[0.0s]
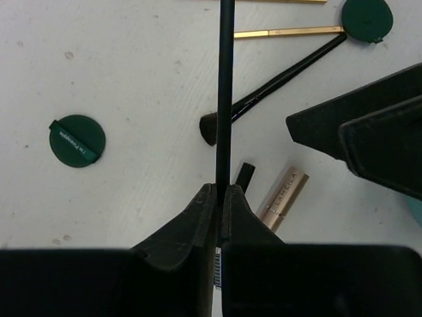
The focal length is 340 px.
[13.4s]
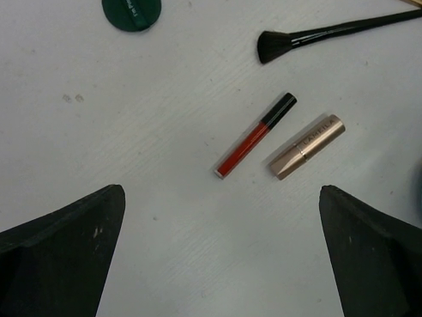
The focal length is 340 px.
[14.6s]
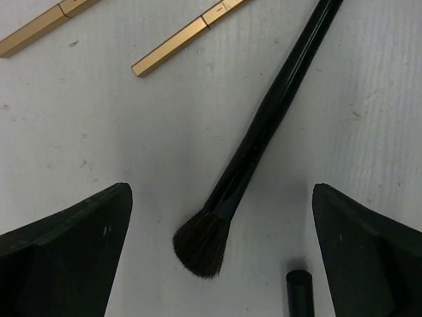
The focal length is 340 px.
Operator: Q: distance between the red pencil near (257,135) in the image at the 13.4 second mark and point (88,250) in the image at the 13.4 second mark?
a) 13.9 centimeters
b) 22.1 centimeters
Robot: b
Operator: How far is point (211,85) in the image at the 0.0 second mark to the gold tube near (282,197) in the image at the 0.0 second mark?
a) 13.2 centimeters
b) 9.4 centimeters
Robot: a
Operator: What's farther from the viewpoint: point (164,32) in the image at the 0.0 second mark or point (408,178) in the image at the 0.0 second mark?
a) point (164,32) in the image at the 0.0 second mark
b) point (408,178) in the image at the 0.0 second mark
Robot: a
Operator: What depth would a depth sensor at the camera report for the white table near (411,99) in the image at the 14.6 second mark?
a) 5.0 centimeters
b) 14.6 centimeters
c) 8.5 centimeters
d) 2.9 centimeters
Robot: b
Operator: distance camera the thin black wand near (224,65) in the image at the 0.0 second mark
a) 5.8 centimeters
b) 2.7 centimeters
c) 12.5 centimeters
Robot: c
